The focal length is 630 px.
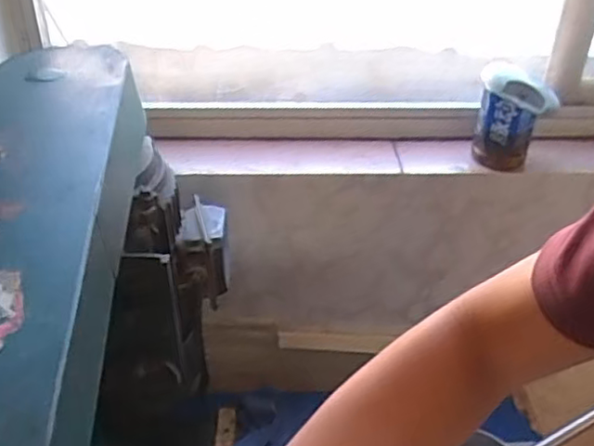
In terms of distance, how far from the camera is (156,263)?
0.68 metres

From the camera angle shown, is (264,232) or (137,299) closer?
(137,299)

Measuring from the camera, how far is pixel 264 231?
101.0 centimetres

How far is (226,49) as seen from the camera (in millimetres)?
1080

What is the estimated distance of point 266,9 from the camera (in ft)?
3.30

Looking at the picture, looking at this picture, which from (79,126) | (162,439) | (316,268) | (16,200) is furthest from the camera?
(316,268)

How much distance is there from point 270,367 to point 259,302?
0.15m

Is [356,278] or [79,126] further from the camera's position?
[356,278]

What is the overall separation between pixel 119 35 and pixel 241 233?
0.39m

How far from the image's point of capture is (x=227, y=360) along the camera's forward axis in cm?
115.3

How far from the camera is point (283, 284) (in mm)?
1081

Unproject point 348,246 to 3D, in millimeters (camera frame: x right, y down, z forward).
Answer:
(84, 39, 1037)

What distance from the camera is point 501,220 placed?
1.01 m

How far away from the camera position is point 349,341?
1144mm

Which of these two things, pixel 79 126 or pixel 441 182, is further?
pixel 441 182

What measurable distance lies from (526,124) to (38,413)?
0.80 meters

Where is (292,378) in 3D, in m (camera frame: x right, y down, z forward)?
(-0.008, 0.292, 1.189)

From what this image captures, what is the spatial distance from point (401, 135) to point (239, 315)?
1.385 feet

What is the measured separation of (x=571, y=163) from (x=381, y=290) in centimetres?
38.6

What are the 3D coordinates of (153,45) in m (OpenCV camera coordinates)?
(-0.239, -0.295, 1.055)

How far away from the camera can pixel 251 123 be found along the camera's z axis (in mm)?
1042

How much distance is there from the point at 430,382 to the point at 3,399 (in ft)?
0.89

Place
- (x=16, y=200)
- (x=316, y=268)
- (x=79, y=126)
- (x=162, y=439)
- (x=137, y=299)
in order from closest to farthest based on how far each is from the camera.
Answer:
(x=16, y=200) → (x=79, y=126) → (x=137, y=299) → (x=162, y=439) → (x=316, y=268)
